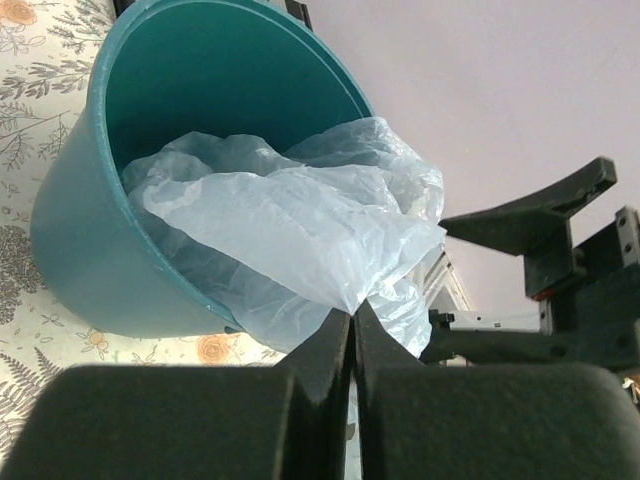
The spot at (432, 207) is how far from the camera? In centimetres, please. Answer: 30.9 centimetres
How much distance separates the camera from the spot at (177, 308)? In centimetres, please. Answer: 26.4 centimetres
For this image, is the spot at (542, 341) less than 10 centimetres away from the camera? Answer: no
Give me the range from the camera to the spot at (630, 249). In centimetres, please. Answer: 23.9 centimetres
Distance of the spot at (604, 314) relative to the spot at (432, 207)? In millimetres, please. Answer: 131 millimetres
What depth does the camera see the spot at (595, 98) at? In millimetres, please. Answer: 649 millimetres
